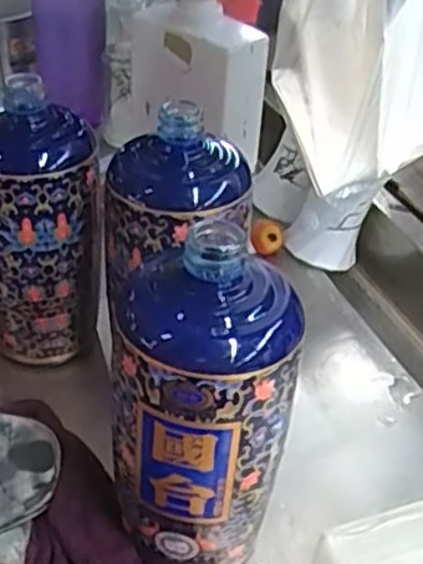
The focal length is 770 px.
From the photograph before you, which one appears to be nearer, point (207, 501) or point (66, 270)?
point (207, 501)

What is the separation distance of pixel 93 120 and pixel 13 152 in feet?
1.252

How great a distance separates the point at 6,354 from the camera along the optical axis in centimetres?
51.8

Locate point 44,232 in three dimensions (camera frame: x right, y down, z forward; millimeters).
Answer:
(-100, -29, 449)

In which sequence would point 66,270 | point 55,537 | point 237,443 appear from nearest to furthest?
point 237,443, point 55,537, point 66,270

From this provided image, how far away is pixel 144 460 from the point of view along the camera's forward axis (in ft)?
1.134

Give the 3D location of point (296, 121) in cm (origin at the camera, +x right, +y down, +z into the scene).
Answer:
(4.6, -8.8, 42.7)

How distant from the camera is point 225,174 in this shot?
1.393 feet

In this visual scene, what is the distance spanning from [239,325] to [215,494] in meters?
0.083

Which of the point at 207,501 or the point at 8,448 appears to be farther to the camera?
the point at 8,448

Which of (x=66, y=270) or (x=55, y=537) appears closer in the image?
(x=55, y=537)

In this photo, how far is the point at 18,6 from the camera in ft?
2.651

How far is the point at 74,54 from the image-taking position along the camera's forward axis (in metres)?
0.779

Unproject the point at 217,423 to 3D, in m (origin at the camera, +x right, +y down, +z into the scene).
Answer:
(0.001, 0.059, 0.323)

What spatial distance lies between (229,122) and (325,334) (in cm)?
16.8

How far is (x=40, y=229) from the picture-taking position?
44.7 cm

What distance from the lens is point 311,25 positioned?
0.410m

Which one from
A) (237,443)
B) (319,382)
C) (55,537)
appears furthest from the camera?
(319,382)

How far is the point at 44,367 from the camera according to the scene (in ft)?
1.707

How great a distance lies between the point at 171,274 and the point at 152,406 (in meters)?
0.057

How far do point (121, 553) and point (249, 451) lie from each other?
0.335 feet

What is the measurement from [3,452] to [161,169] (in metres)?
0.183

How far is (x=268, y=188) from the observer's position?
2.201 ft
